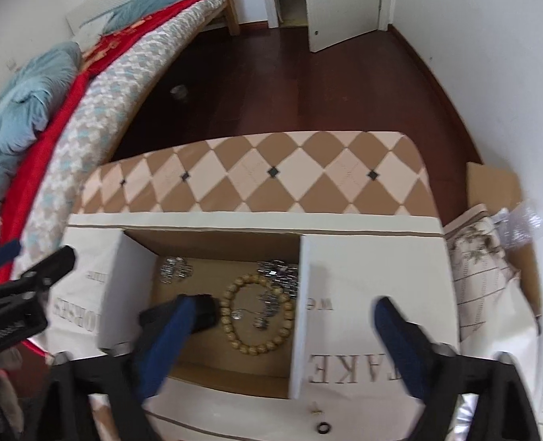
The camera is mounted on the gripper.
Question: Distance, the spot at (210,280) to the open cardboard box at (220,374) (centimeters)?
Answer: 9.9 centimeters.

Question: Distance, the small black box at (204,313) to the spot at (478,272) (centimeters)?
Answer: 56.4 centimeters.

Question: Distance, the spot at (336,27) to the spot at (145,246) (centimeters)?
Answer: 162.3 centimeters.

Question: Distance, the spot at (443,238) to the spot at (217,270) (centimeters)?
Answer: 25.3 centimeters.

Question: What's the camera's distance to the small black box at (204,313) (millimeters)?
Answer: 204 millimeters.

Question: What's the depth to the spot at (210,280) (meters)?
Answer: 0.246 meters.

